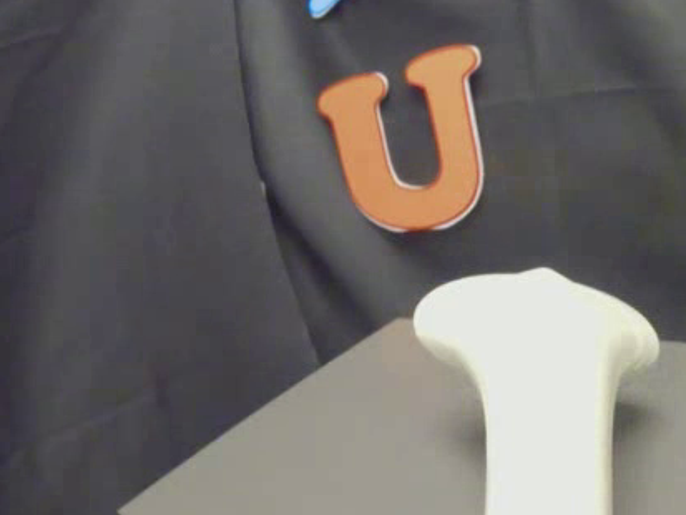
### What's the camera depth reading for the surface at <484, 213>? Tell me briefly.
Somewhere near 681 mm.

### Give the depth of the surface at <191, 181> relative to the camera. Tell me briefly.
About 837 mm.

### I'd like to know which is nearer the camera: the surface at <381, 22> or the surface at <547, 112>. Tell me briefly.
Going with the surface at <547, 112>.

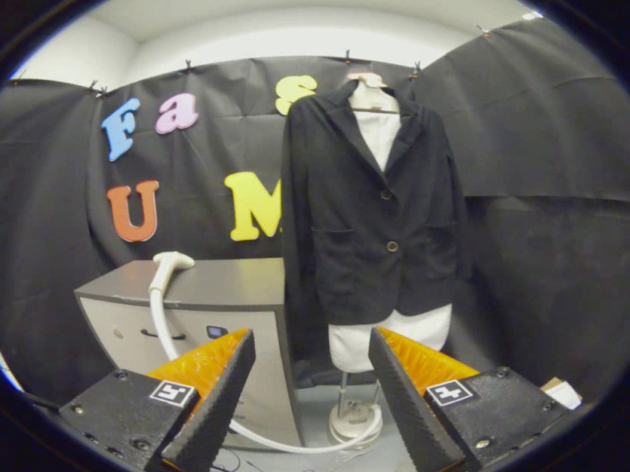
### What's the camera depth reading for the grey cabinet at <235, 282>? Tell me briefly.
Somewhere near 511 mm.

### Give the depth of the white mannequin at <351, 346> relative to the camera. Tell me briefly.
About 505 mm.

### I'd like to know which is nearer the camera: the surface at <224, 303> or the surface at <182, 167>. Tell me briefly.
Going with the surface at <224, 303>.

